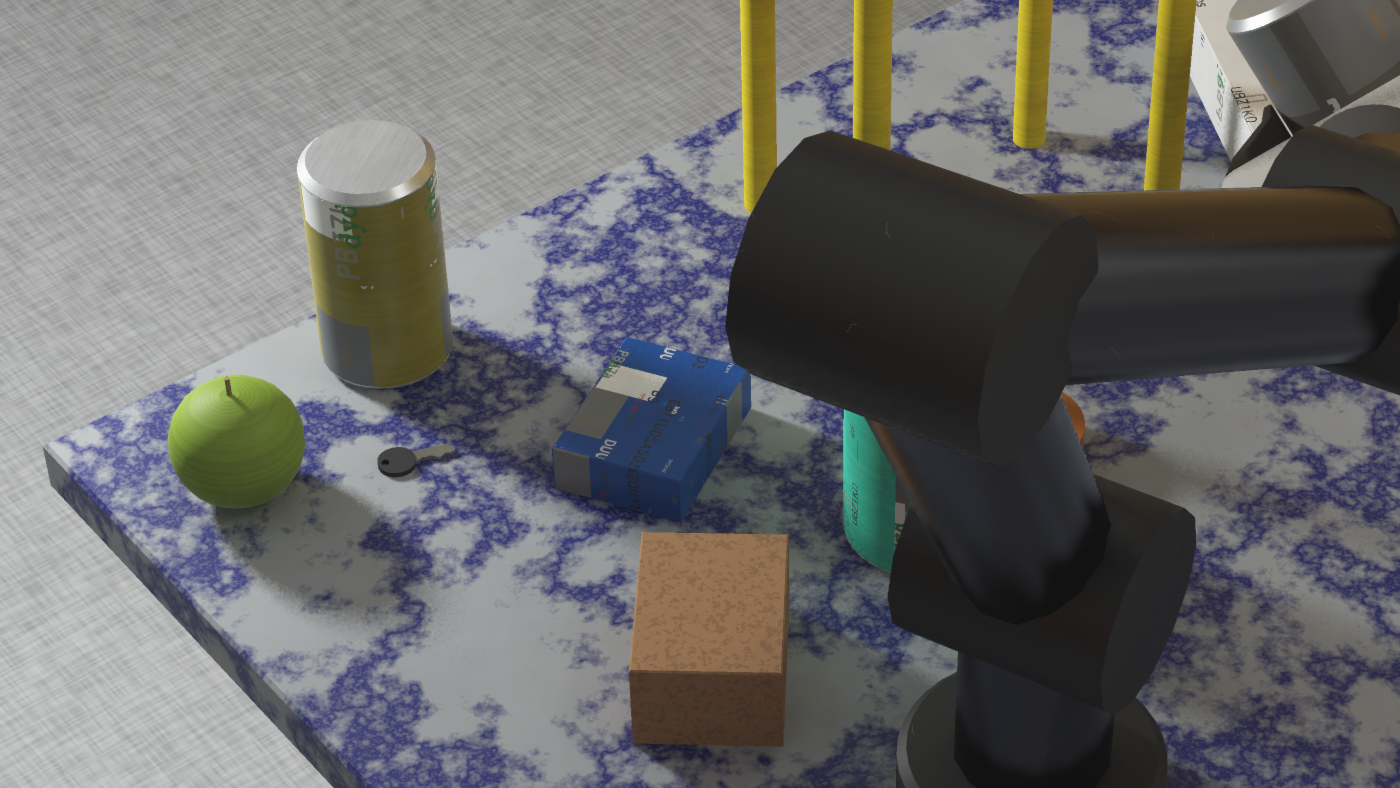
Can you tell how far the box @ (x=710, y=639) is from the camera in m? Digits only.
1.4
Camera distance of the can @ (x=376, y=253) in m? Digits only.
1.6
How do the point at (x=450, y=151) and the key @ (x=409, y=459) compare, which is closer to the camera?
key @ (x=409, y=459)
